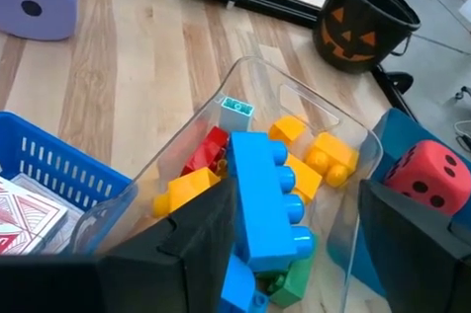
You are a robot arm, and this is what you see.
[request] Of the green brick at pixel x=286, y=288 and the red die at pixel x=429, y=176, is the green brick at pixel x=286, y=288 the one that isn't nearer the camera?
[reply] no
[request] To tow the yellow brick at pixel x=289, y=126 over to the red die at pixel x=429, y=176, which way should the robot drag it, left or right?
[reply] right
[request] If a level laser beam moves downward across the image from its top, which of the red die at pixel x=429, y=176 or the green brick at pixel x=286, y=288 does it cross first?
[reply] the red die
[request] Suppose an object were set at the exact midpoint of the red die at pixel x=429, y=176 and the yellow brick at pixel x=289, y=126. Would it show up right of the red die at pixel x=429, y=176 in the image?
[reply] no
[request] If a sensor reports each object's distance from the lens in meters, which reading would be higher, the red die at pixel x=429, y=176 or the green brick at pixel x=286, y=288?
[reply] the red die
